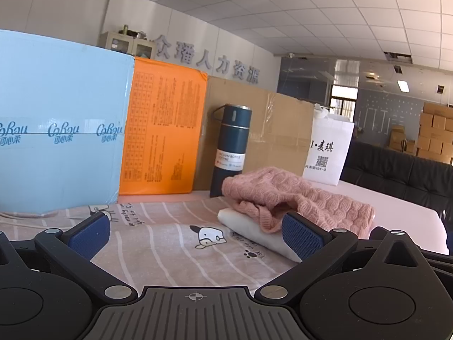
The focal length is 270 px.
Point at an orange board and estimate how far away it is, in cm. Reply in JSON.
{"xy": [167, 99], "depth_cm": 55.7}
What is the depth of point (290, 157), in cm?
78.3
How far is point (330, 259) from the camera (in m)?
0.074
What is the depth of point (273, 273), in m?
0.323
